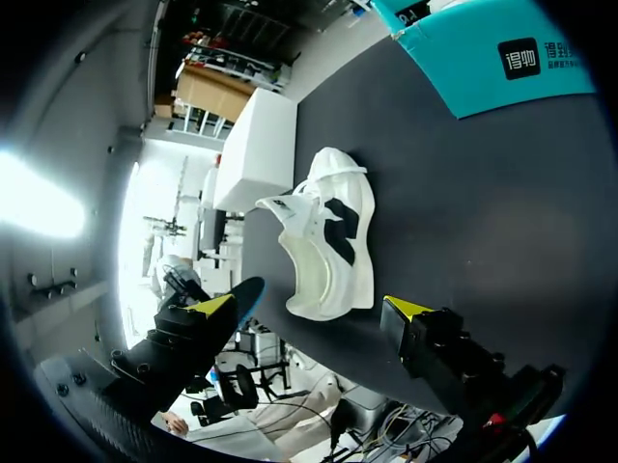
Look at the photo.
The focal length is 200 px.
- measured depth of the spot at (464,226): 0.19 m
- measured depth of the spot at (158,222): 1.33 m
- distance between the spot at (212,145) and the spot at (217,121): 0.63 m
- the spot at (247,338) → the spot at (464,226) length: 2.03 m
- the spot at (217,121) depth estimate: 3.99 m
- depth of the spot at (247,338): 1.72 m
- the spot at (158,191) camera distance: 3.56 m
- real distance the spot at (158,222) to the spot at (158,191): 3.16 m
